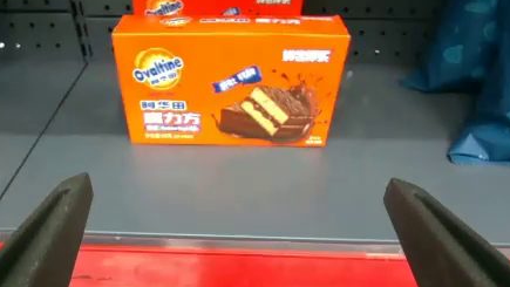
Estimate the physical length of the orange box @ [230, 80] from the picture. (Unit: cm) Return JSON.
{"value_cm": 18.1}
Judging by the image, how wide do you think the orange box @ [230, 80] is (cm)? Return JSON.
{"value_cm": 10.6}
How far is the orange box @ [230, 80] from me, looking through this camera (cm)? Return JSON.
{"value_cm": 31.6}
